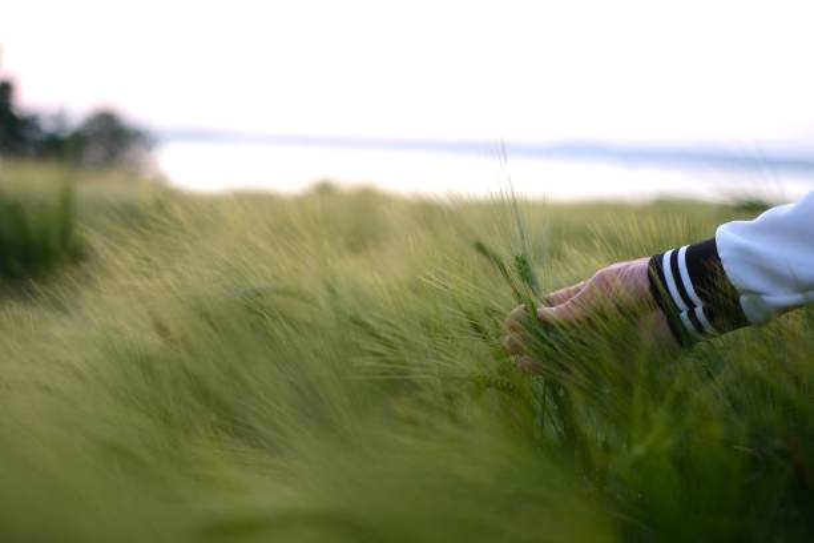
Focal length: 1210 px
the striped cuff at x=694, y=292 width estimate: 0.083 m.
